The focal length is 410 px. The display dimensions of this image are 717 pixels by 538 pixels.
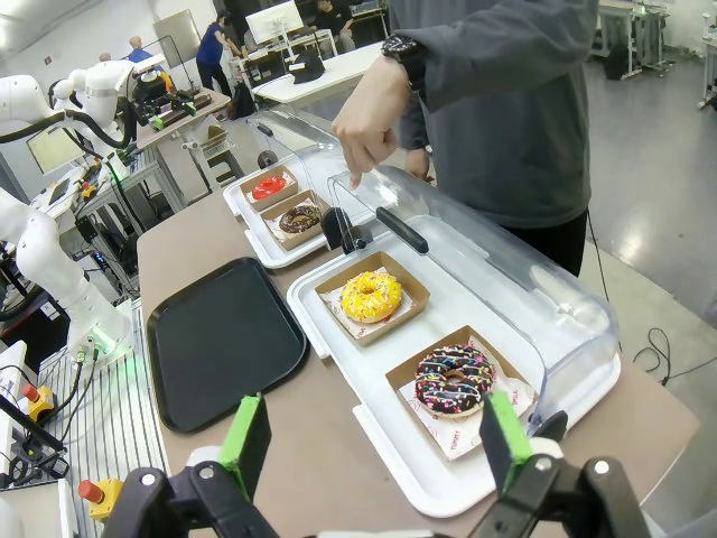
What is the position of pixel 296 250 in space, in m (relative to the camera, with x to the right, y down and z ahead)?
(-0.118, -0.050, 0.754)

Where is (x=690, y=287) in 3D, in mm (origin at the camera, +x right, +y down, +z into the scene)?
(1411, 43, 1308)

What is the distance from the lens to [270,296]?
695 mm

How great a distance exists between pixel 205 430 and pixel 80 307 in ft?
1.841

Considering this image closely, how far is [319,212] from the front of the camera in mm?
811

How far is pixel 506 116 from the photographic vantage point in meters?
0.541

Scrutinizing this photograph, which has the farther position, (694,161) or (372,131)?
(694,161)

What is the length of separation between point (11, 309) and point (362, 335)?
1983 millimetres

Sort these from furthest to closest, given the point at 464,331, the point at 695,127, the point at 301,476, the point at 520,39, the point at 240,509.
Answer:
the point at 695,127 > the point at 464,331 > the point at 301,476 > the point at 520,39 > the point at 240,509

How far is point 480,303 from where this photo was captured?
0.562 metres

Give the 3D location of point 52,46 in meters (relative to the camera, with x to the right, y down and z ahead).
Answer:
(-3.943, -2.963, 3.465)

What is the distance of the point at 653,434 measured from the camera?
1.136ft

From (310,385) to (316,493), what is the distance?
0.514 ft

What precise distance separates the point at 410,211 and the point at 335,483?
18.58 inches

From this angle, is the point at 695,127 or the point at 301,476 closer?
the point at 301,476

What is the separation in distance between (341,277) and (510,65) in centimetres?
40.5

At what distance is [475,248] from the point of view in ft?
2.086

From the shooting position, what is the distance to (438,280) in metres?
0.615

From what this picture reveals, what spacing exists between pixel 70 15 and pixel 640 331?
6.255 metres

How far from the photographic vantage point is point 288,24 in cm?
323.6

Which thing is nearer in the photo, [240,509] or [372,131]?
[240,509]

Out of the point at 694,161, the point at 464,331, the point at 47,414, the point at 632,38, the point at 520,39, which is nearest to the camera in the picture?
the point at 520,39

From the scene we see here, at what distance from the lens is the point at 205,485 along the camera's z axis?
0.087 metres
